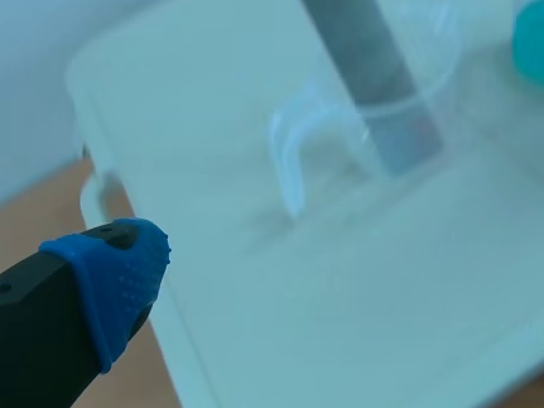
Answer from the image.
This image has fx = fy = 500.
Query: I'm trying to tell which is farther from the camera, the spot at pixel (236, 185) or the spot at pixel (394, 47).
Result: spot at pixel (236, 185)
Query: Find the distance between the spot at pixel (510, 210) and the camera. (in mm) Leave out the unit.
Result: 318
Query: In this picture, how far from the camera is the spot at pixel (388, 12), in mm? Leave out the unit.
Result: 481
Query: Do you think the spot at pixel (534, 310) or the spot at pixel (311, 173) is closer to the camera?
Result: spot at pixel (534, 310)
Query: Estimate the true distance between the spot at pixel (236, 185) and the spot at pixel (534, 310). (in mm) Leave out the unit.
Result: 241
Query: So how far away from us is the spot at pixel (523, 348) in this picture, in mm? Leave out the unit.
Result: 267
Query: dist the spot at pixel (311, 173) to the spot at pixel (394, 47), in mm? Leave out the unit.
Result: 114
